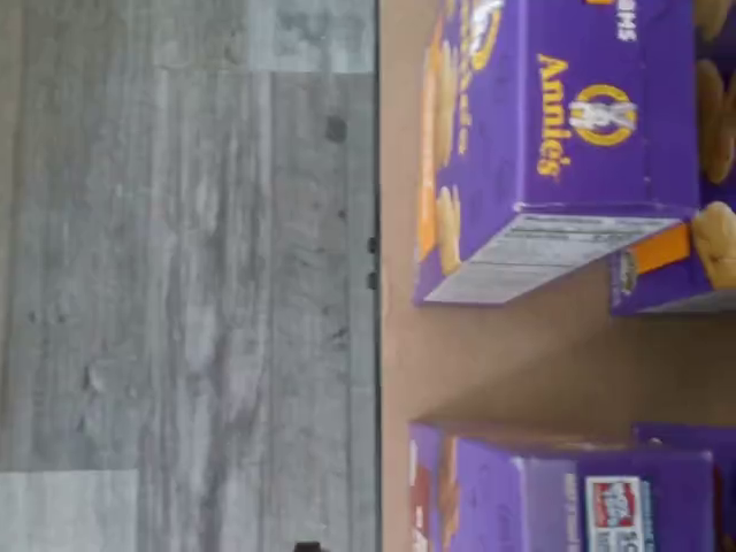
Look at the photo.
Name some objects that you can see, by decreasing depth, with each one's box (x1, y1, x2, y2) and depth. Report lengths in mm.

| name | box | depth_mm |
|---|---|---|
| purple cracker box | [611, 16, 736, 315] | 309 |
| purple cracker box | [409, 424, 715, 552] | 199 |
| purple cracker box | [415, 0, 698, 305] | 171 |

